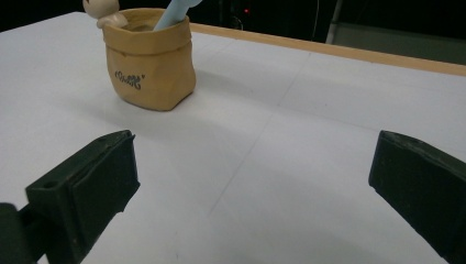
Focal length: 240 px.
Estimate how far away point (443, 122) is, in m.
0.219
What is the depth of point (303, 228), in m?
0.143
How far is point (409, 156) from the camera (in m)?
0.074
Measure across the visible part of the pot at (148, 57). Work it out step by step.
Actual size ≈ 7.8 cm
Edges: (107, 64), (190, 55)
Size in pixels = √((190 - 107)² + (64 - 55)²) = 83 px
